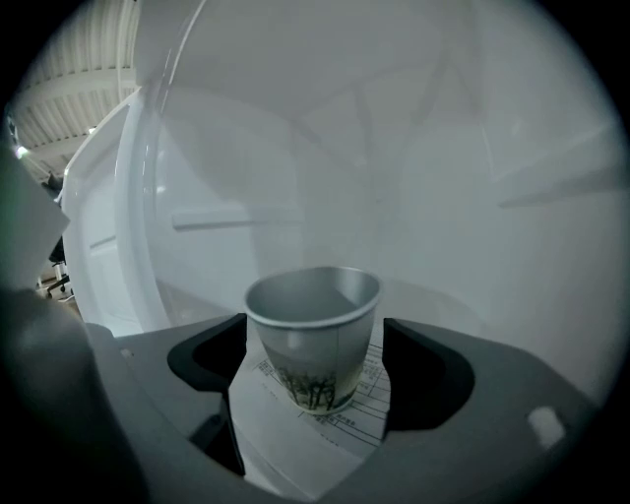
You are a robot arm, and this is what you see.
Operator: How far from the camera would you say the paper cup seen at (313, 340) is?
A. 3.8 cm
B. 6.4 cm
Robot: B. 6.4 cm
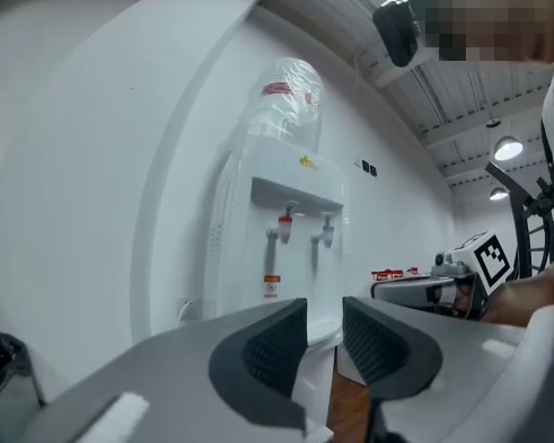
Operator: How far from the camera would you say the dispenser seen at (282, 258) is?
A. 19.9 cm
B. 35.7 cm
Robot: B. 35.7 cm
